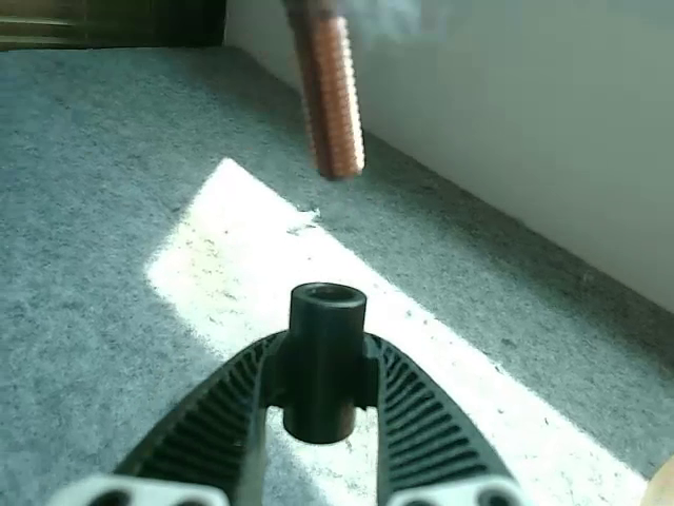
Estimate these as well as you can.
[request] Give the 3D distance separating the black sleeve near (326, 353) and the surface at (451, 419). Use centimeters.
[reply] Approximately 3.1cm.
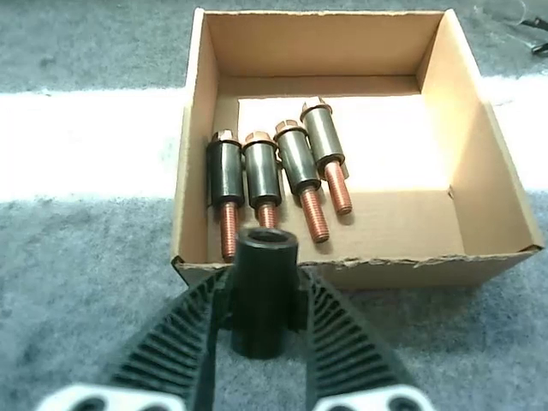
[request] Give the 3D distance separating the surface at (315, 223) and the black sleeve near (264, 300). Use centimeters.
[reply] Approximately 9.2cm.
